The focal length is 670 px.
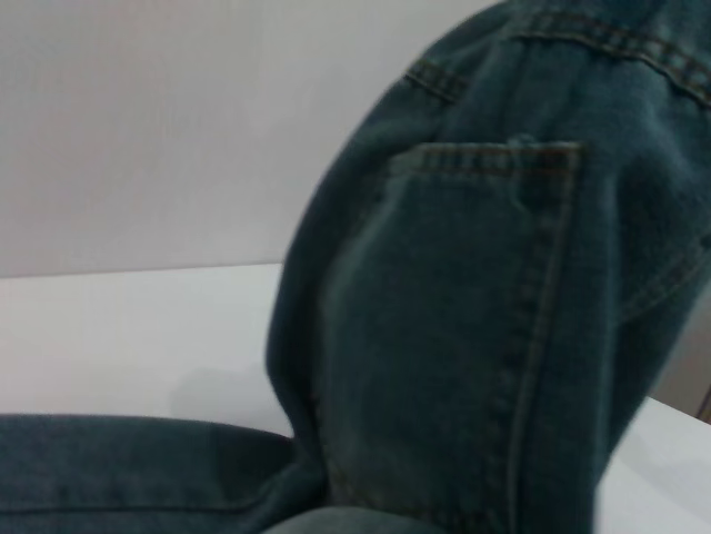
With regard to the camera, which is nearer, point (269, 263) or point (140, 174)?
point (140, 174)

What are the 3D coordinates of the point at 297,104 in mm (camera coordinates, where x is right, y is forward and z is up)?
(-40, 538, 132)

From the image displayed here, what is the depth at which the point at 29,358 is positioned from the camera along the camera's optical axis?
0.34 meters

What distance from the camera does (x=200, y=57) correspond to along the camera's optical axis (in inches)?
17.45

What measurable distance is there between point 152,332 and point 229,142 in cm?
16.5

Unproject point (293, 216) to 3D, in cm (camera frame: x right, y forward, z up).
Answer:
(-5.1, 62.8, 5.0)

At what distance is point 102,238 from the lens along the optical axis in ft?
1.54

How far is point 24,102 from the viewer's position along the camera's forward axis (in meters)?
0.38

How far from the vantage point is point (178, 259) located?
1.768 ft

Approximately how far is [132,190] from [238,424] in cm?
20.8

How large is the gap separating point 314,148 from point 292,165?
0.085 ft

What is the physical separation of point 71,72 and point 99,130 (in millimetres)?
44

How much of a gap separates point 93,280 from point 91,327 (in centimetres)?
7.8

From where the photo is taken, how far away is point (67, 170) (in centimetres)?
42.0

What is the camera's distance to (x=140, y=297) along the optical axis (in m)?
0.46

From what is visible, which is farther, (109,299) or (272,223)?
(272,223)

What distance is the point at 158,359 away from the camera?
383 millimetres

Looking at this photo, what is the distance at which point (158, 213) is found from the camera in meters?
0.50

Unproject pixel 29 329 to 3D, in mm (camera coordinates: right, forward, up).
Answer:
(-172, 370, -32)

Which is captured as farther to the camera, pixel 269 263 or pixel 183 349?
pixel 269 263

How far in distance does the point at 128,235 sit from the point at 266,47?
166 mm
